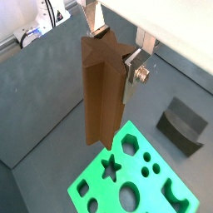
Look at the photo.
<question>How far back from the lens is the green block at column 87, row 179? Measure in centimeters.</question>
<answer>33.5</answer>
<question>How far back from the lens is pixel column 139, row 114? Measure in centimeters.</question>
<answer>47.2</answer>
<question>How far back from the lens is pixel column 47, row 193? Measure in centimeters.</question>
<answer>36.7</answer>
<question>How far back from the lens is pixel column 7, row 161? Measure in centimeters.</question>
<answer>38.3</answer>
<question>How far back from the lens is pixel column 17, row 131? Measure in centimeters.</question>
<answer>38.9</answer>
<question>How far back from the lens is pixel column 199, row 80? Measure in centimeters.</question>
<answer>52.0</answer>
